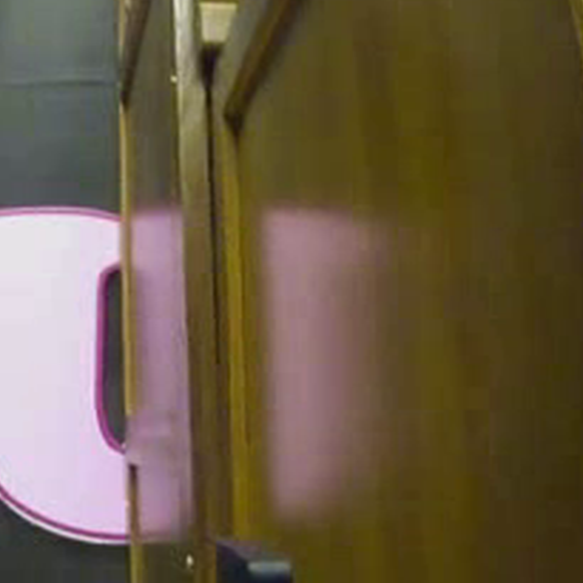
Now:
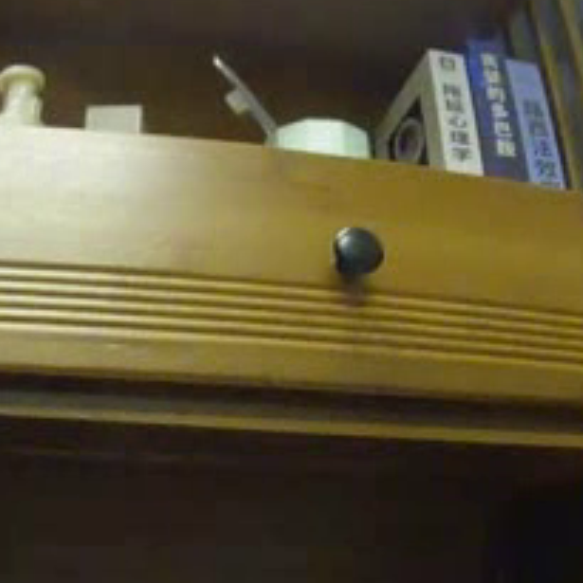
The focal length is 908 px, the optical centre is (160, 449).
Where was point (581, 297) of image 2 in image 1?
out of view
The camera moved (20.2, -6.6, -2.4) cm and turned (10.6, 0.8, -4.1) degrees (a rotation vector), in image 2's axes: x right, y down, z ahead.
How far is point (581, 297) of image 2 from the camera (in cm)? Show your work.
Same point in image 1: out of view, so can't triangulate
Depth by eye ≈ 43.9 cm
